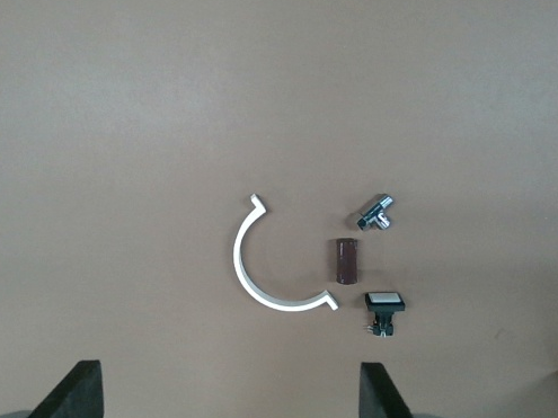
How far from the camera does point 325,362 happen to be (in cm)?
65.8

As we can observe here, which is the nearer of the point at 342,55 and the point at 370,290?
the point at 342,55

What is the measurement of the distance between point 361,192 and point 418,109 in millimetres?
134

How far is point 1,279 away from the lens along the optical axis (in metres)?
0.65

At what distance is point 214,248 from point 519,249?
0.43m

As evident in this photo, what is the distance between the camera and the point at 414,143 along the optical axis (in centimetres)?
61.0

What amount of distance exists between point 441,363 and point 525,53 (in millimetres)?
448

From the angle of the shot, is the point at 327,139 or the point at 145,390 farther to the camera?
the point at 145,390

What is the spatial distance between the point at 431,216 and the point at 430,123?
0.13 meters

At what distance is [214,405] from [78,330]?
242 millimetres

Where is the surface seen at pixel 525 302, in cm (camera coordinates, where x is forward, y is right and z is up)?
(64.2, 35.7, -13.6)

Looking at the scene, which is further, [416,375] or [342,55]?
[416,375]

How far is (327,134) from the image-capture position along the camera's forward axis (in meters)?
0.61

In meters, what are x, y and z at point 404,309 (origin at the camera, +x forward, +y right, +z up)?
(0.612, 0.174, -0.140)

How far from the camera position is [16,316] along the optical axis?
2.144 ft

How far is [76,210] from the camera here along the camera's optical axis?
0.63 metres

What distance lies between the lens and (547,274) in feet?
2.09

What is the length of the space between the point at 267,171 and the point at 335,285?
19.3 centimetres

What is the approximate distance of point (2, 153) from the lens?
2.025ft

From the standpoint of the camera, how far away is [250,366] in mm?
661

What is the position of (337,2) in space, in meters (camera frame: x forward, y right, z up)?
(0.586, 0.077, 0.272)
